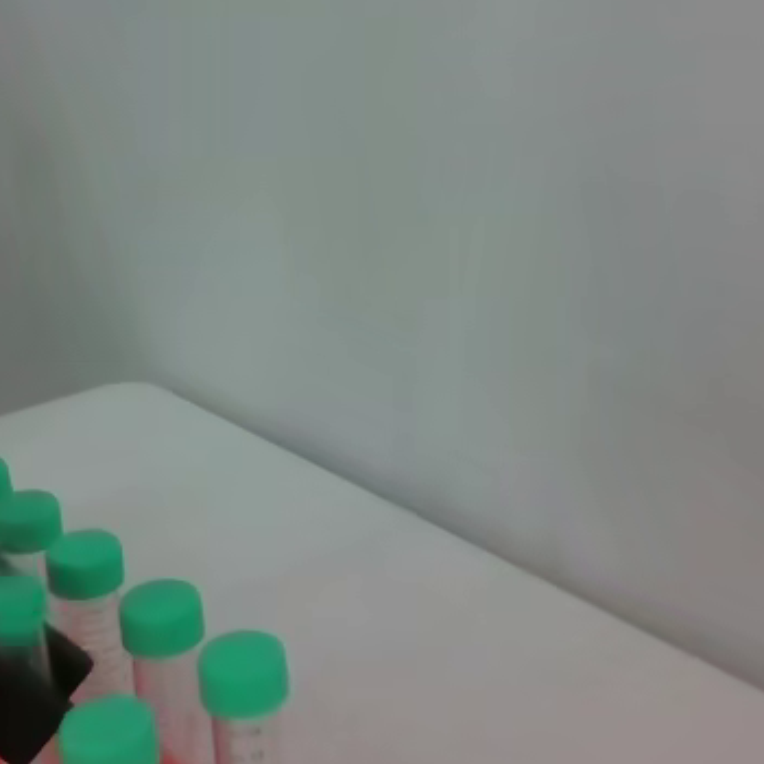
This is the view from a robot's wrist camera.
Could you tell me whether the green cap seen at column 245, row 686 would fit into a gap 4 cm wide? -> yep
